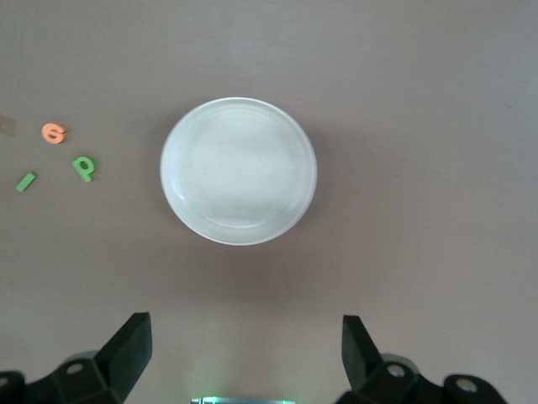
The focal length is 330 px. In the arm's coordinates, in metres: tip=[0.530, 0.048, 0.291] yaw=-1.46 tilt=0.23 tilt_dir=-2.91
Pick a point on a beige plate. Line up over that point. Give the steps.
Beige plate: pixel (239, 172)
Going straight down, the gripper lands at: (254, 174)
Offset right in the picture ≈ -0.021 m
Offset up in the picture ≈ 0.003 m
Picture right, in the arm's axes = (cos(yaw), sin(yaw)) = (cos(-1.46), sin(-1.46)) = (0.111, -0.994)
Picture up, in the arm's axes = (-sin(yaw), cos(yaw)) = (0.994, 0.111)
Move = offset right × picture right + offset up × picture up = -0.021 × (0.111, -0.994) + 0.003 × (0.994, 0.111) = (0.001, 0.021) m
Target = tip + move = (0.530, 0.048) + (0.001, 0.021) = (0.531, 0.069) m
Length of the move = √(0.001² + 0.021²) = 0.021 m
Already lined up (within 0.02 m)? 0.021 ≥ 0.02, so no
